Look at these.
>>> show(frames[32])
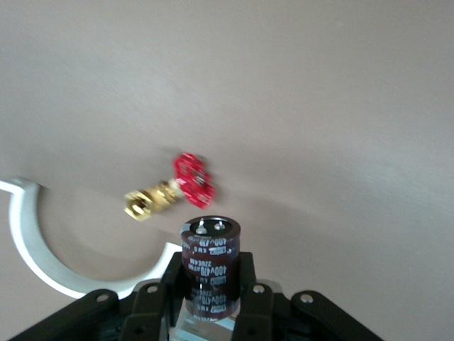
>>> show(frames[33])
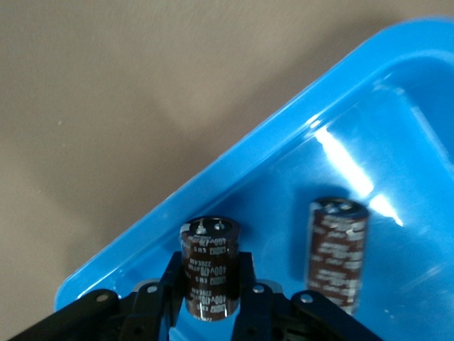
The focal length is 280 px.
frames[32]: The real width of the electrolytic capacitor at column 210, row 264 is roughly 2.7 centimetres.
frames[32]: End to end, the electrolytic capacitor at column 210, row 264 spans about 5.2 centimetres.
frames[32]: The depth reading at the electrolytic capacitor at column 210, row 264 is 12.9 centimetres.
